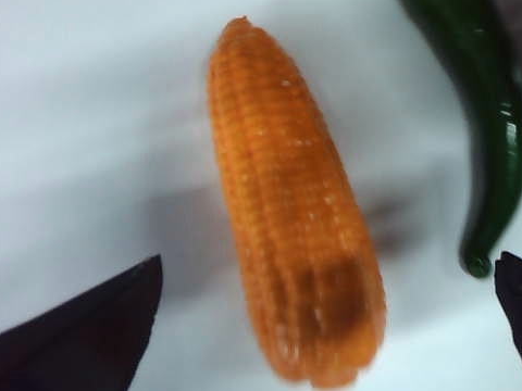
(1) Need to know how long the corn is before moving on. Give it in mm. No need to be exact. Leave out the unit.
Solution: 132
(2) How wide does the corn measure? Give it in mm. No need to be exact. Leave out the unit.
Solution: 44
